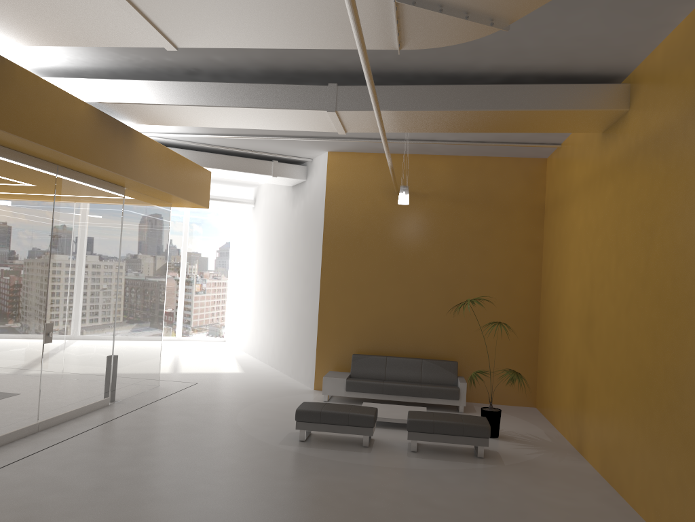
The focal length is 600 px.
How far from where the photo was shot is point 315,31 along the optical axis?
503 centimetres

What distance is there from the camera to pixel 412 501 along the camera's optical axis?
570cm

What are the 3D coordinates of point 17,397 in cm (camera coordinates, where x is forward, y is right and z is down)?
(695, -381, 158)

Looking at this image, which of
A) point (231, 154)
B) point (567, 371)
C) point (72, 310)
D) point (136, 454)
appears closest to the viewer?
point (136, 454)

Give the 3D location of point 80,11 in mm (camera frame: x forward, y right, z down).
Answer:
(4895, -2172, -2029)

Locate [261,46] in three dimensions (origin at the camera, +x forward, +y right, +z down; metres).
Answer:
(5.42, -0.77, -1.93)

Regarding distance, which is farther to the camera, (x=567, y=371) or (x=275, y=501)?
(x=567, y=371)

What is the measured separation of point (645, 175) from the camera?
5992 millimetres

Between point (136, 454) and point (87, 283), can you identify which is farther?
point (87, 283)

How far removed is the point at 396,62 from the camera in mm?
6693

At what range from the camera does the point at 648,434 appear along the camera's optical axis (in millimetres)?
5579

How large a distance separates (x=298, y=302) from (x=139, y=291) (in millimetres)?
3545

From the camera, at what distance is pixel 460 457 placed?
7.32 metres

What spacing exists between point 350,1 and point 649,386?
4372mm

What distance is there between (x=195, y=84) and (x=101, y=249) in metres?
2.93

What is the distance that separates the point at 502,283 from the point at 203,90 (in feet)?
20.9

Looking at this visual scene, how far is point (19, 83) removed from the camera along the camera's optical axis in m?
5.96

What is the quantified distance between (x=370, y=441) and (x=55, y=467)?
369 centimetres

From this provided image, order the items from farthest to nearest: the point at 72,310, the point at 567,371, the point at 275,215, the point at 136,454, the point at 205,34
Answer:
1. the point at 275,215
2. the point at 567,371
3. the point at 72,310
4. the point at 136,454
5. the point at 205,34

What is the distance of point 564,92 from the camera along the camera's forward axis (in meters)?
6.68

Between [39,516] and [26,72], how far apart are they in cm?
420

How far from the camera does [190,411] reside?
892 cm

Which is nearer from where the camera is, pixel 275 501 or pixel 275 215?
pixel 275 501
